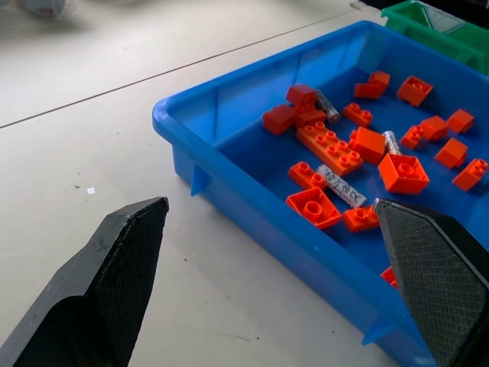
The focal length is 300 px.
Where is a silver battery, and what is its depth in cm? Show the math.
Position in the image: (337, 183)
Edges: (317, 169), (361, 205)
Size in pixels = sqrt((361 - 317)**2 + (205 - 169)**2) = 57 px
True size ~ 4.3 cm
Depth = focal length * true size / size in pixels = 300 * 4.3 / 57 = 22.6 cm
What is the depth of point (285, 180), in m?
0.242
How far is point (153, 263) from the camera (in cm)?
8.6
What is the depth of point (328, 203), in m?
0.218
